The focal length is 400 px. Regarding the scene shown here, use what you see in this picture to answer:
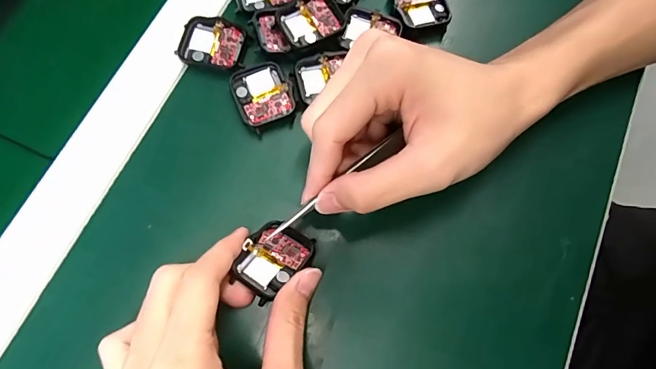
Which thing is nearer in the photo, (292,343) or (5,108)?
(292,343)

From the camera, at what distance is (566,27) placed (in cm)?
24.3

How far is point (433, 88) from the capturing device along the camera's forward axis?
0.194 meters

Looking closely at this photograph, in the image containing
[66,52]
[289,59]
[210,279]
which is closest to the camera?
[210,279]

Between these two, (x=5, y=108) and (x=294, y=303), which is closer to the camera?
(x=294, y=303)

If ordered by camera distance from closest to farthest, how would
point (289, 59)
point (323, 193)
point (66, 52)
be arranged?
1. point (323, 193)
2. point (289, 59)
3. point (66, 52)

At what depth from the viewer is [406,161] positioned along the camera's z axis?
0.197 meters

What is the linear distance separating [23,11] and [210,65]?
1.395 m

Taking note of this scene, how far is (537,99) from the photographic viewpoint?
216 mm

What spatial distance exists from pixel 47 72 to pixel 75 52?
12.3cm

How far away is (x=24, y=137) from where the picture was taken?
56.22 inches

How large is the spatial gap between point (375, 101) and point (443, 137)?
0.038 meters

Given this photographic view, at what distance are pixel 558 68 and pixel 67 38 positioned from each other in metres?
1.541

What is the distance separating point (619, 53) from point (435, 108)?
0.140m

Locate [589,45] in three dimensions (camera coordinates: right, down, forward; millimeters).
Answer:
(151, -80, 228)

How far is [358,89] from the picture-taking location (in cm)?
19.0

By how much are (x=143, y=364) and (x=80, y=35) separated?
1.487m

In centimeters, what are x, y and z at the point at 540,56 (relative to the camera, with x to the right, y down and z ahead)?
(12.4, -7.5, 23.1)

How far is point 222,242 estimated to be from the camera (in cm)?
22.1

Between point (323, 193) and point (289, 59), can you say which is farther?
point (289, 59)

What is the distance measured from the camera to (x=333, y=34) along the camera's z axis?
0.880ft

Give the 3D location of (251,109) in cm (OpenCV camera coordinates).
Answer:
(-5.1, -5.0, 26.3)

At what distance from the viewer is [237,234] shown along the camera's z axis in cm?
23.2
